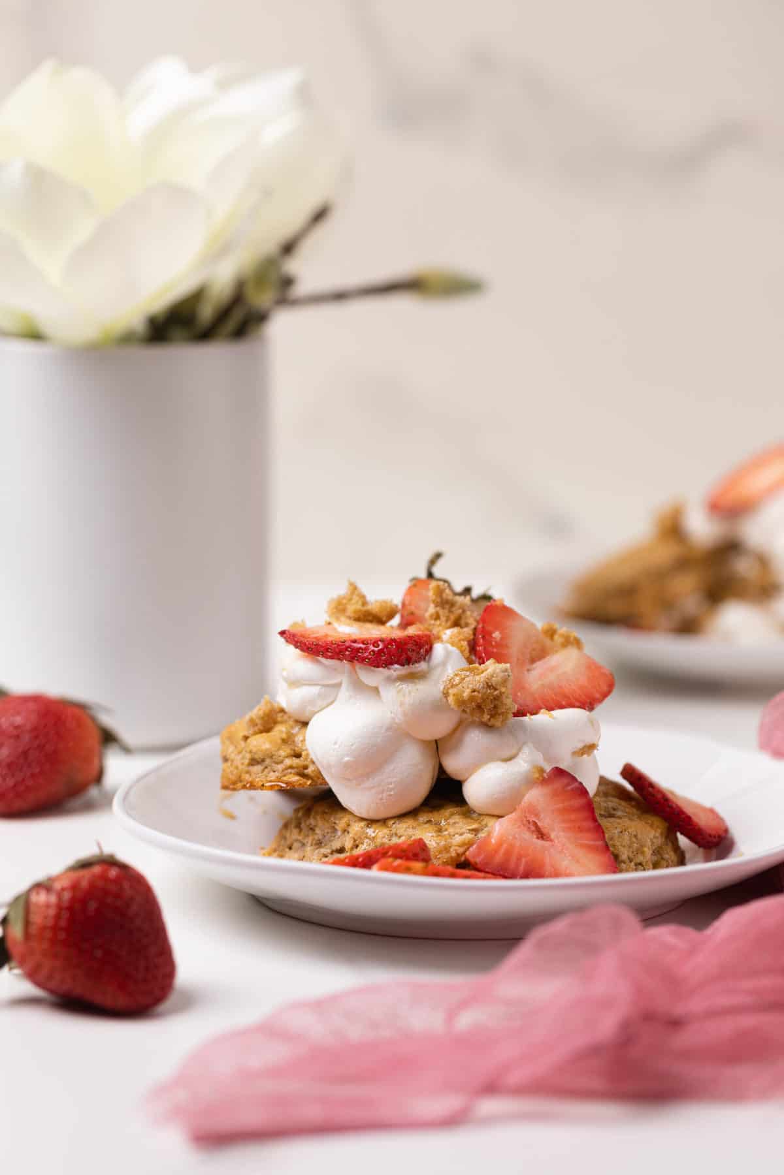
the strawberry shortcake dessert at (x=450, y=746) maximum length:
4.9 in
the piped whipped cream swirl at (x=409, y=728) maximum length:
3.3 in
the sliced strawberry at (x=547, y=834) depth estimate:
24.0 in
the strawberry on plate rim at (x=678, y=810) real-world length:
1.3 in
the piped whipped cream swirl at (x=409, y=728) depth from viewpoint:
24.7 in
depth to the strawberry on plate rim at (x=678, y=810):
25.5 in
